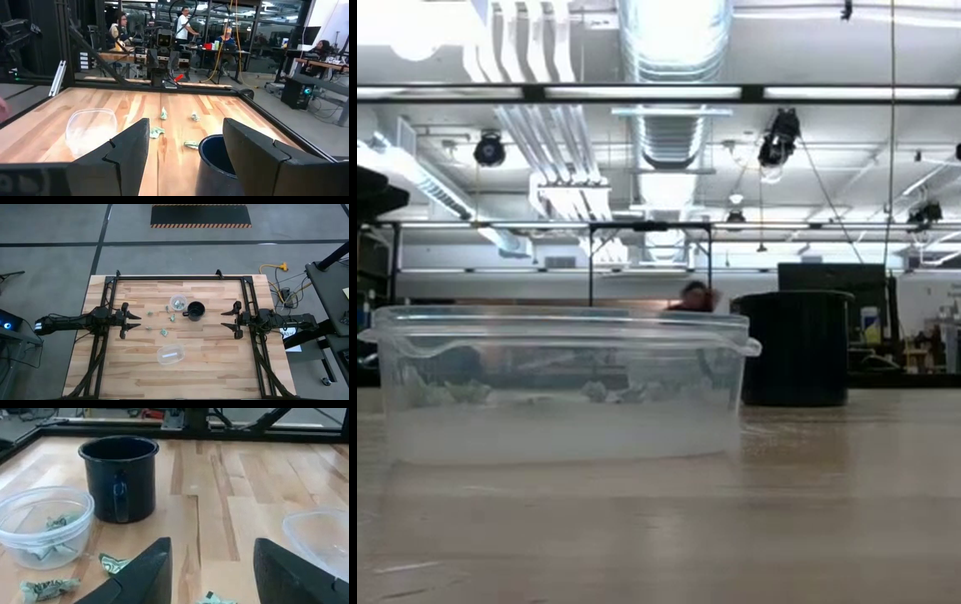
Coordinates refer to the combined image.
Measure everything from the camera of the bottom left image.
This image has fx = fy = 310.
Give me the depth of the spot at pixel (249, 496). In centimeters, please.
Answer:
49.2
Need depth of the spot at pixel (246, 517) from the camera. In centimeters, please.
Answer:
43.9
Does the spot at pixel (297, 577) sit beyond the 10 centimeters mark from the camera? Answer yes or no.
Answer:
No.
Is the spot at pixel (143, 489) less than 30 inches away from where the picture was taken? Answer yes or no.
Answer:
Yes.
